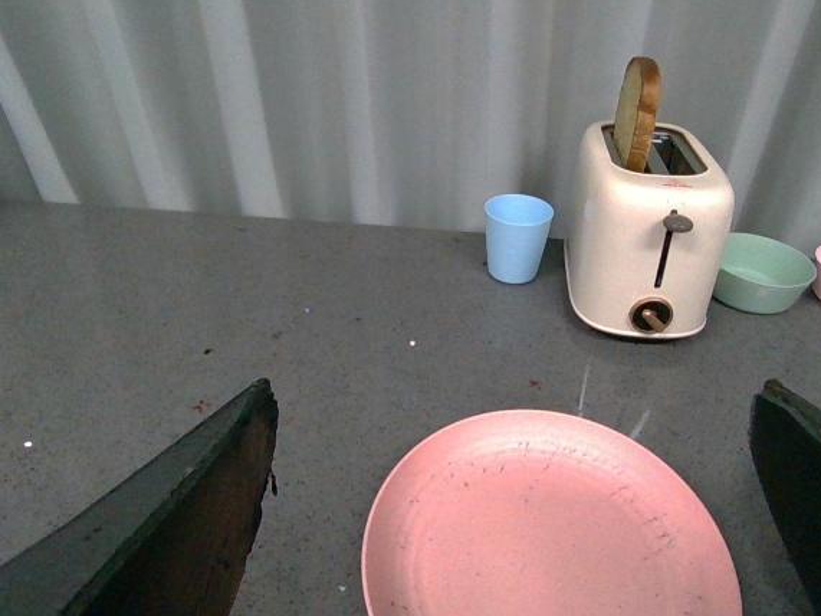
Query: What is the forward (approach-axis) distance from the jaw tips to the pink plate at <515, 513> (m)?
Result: 0.191
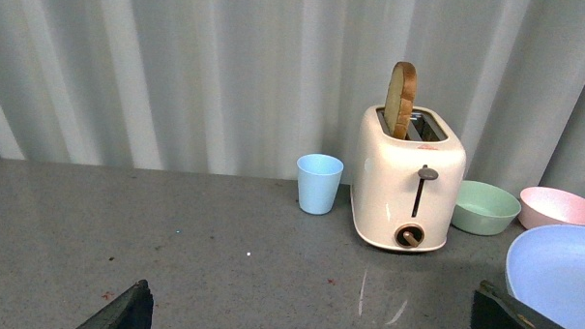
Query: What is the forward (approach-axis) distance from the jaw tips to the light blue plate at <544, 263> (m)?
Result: 0.260
